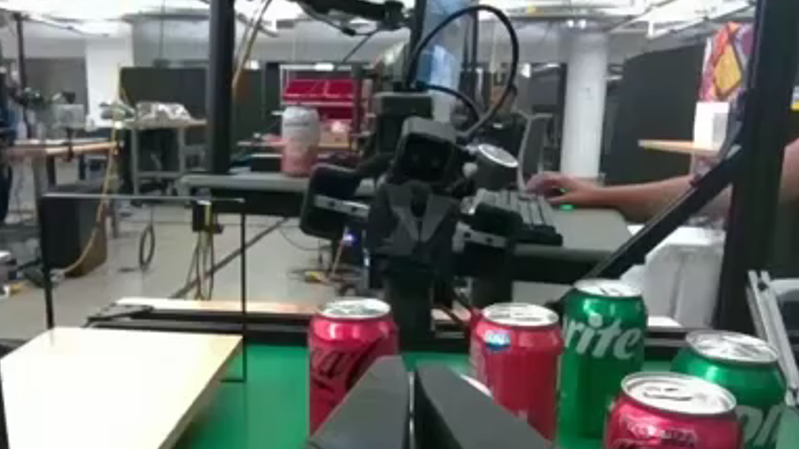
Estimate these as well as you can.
Input: If this photo were rotated 90 degrees clockwise, would the red canned beverage near x=517, y=345 be below or above the red can near x=674, y=431?
Output: above
Input: If the red canned beverage near x=517, y=345 were stacked directly on top of the red can near x=674, y=431, which way would the red canned beverage near x=517, y=345 have to shift sideways in the image: right or left?
Output: right
